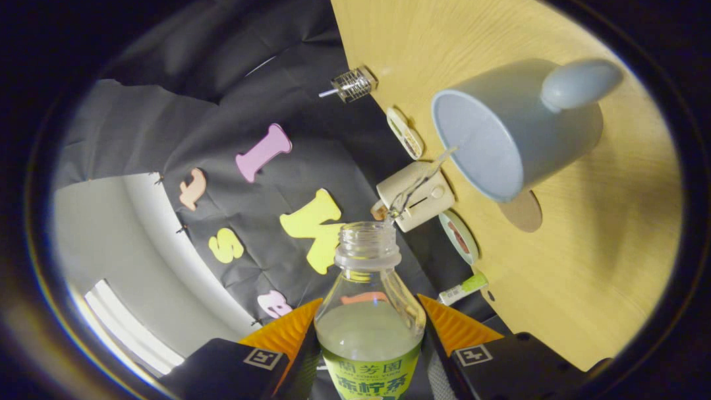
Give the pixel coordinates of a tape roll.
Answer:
(459,235)

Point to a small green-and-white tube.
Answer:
[463, 288]

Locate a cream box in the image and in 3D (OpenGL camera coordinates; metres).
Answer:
(421, 198), at (0.149, 0.006, -0.468)

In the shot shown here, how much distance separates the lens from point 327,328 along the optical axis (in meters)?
0.086

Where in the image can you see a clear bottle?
(369, 314)

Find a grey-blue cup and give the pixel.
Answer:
(510, 129)

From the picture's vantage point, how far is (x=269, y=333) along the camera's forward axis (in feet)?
0.262

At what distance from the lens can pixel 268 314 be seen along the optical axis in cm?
102.6

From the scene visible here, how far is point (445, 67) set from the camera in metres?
0.204

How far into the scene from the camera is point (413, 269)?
809 millimetres

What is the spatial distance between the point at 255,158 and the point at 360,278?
35.00 inches

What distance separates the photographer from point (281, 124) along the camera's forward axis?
77.5 centimetres

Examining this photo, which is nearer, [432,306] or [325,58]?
[432,306]

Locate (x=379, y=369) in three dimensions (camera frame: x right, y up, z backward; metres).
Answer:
(0.009, -0.094, -0.069)

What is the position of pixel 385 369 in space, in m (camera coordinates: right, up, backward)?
(0.012, -0.094, -0.070)

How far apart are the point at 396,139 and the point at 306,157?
34.3 centimetres

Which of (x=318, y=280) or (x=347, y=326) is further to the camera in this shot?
(x=318, y=280)

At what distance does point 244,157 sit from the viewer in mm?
836

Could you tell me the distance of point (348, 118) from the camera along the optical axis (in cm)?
73.2

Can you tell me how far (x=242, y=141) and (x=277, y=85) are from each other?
1.044 ft

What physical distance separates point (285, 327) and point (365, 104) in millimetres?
788

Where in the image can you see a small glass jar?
(353,84)

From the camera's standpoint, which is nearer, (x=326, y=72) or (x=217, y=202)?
(x=326, y=72)
